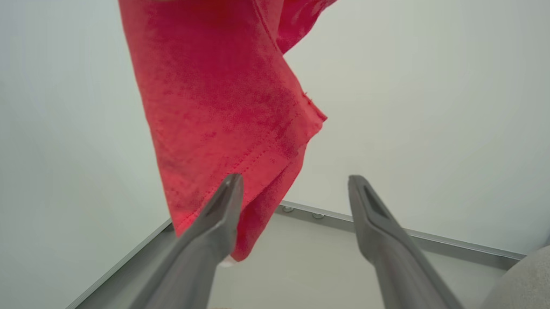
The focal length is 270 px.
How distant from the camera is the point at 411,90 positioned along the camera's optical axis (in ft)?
1.704

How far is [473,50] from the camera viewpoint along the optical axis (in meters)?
0.448

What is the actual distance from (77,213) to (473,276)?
2.966ft

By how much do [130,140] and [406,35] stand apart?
62.1cm

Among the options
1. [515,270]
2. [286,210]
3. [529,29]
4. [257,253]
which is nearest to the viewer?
[515,270]

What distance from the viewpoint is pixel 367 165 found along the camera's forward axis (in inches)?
24.92

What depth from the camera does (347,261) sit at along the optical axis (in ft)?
2.237

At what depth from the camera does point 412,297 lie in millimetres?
58

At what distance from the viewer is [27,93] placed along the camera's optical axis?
42.8 cm

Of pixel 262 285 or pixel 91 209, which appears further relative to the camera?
pixel 262 285

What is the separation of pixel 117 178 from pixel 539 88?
0.852 m

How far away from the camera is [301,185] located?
2.428 ft

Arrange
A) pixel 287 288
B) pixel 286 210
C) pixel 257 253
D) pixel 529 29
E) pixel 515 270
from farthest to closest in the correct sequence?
pixel 286 210, pixel 257 253, pixel 287 288, pixel 529 29, pixel 515 270

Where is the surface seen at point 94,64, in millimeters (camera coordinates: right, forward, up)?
(-349, 518, 175)

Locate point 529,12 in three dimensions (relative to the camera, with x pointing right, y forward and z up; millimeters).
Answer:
(409, 392, 231)

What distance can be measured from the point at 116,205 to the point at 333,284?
1.778 feet

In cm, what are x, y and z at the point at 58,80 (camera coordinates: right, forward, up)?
(-37.8, 46.7, 13.0)

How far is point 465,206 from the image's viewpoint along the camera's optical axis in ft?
1.879

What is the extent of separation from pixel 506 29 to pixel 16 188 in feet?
2.815

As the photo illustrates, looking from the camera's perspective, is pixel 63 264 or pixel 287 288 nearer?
pixel 63 264

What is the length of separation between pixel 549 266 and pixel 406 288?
1.300 ft

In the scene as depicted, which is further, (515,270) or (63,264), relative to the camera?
(63,264)

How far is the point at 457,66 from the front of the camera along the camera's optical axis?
46.9 cm
